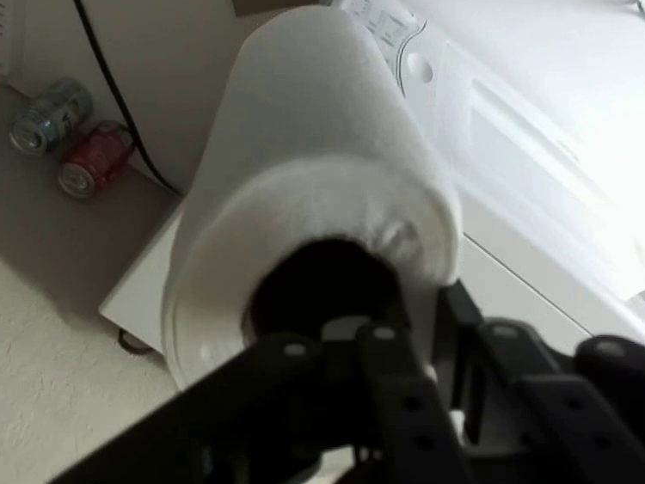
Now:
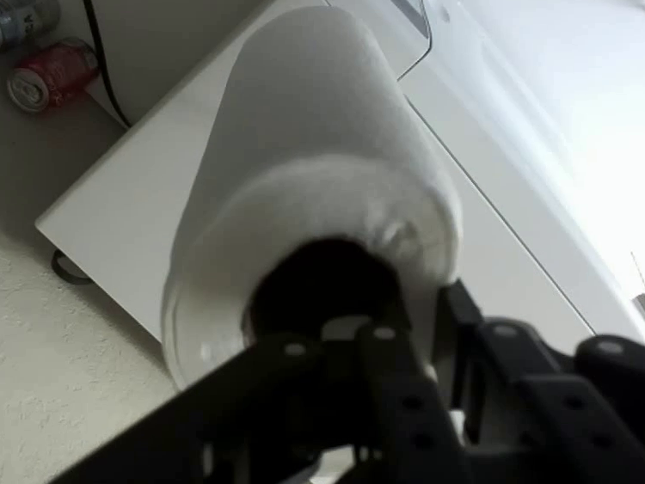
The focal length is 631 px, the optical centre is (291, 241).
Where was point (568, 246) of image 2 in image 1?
[566, 278]
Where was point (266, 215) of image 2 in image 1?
moved
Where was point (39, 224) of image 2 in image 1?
[103, 310]
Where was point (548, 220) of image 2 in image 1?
[542, 258]
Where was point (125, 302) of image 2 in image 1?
hidden
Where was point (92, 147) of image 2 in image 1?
[140, 215]
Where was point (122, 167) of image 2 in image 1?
[161, 258]
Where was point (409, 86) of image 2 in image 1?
hidden
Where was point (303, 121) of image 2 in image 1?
moved
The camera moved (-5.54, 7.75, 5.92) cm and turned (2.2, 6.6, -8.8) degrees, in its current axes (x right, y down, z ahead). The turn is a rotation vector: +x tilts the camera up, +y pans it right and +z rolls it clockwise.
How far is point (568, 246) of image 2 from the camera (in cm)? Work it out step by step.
Match in image 1: (566, 278)
Lens distortion: small
With the camera's turn undone = (566, 278) rotated by (-2.2, -6.6, 8.8) degrees = (474, 335)
Shift in x = 474 - 568 = -94 px
Pixels from centre = 474 - 291 = 183 px
Depth = (focal length * move right - pixels from centre * move ahead) / shift = (631 * (-5.54) - 183 * 5.92) / (-94) = (-3495.74 - 1083.36) / (-94) = -4579.1 / (-94) = 48.7 cm
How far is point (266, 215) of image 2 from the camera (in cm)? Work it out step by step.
Match in image 1: it moved, so can't triangulate
Estimated depth: about 15.0 cm
